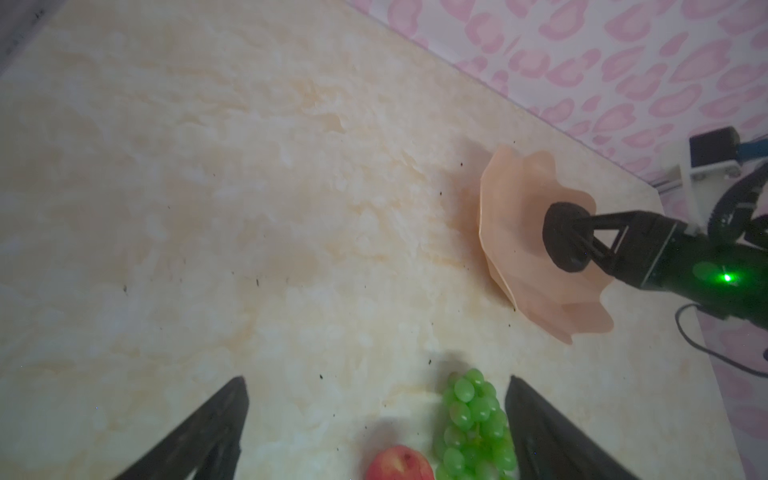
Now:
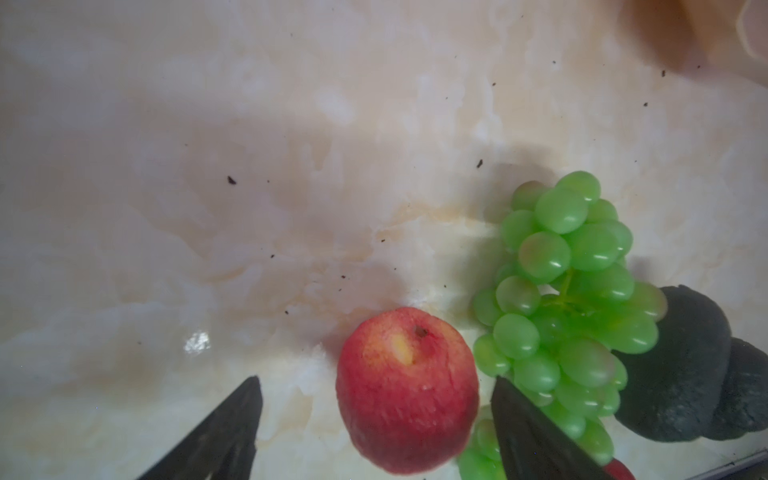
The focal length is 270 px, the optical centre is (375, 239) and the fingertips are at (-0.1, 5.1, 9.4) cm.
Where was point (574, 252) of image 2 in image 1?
[471, 411]
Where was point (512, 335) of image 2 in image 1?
[452, 460]
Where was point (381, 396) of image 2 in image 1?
out of view
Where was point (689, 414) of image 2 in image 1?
out of view
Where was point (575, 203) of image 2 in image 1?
[469, 386]
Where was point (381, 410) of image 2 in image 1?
out of view
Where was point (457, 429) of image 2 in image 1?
out of view
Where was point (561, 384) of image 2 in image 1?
out of view
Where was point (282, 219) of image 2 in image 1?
[339, 395]
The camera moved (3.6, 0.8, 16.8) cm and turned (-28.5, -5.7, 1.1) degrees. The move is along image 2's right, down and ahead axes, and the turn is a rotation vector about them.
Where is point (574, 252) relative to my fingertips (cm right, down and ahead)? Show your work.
Same point in image 1: (471, 411)
Lens distortion: small
Without the rotation = (471, 411) rotated by (28.5, 5.7, -1.1) degrees = (487, 259)
Shift in x = 487 - 574 = -87 px
Pixels from centre = 487 - 375 = 112 px
Depth = (focal length × move right - pixels from centre × move ahead) / shift = (270 × 3.6 - 112 × 16.8) / (-87) = (972 - 1881.6) / (-87) = -909.6 / (-87) = 10.5 cm
Right of the camera = (x - centre x) × depth / focal length = (574 - 375) × 10.5 / 270 = 7.7 cm
Down from the camera = (y - centre y) × depth / focal length = (252 - 239) × 10.5 / 270 = 0.5 cm
Offset = (right, down, depth) - fingertips = (7.7, 0.5, 10.5) - (-0.1, 5.1, 9.4) = (7.8, -4.6, 1.1) cm
If I closed now, would that point be between the fingertips? no
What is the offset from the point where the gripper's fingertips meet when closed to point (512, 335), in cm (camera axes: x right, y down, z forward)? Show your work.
Same point in image 1: (452, 460)
Lens distortion: small
Without the rotation = (452, 460) rotated by (28.5, 5.7, -1.1) degrees = (464, 292)
Shift in x = 464 - 512 = -48 px
Pixels from centre = 464 - 375 = 89 px
Depth = (focal length × move right - pixels from centre × move ahead) / shift = (270 × 3.6 - 89 × 16.8) / (-48) = (972 - 1495.2) / (-48) = -523.2 / (-48) = 10.9 cm
Right of the camera ≈ 5.5 cm
Down from the camera ≈ 3.7 cm
Offset = (right, down, depth) - fingertips = (5.5, 3.7, 10.9) - (-0.1, 5.1, 9.4) = (5.6, -1.4, 1.5) cm
If I closed now, would that point be between the fingertips? no
